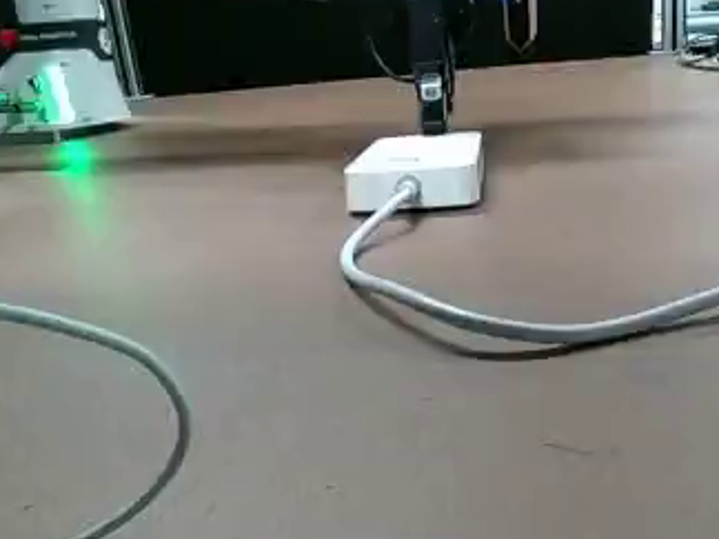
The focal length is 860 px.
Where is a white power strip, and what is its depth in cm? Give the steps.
Location: (444, 165)
Edges: (347, 177), (482, 168)
Size in the image = √((482 − 347)² + (177 − 168)²) = 135 px
Physical size ≈ 8.7 cm
Depth = focal length × physical size / size in the image = 860 × 8.7 / 135 = 55.4 cm
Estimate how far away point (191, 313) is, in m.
0.400
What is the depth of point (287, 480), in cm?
24.7
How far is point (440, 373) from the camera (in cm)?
30.8
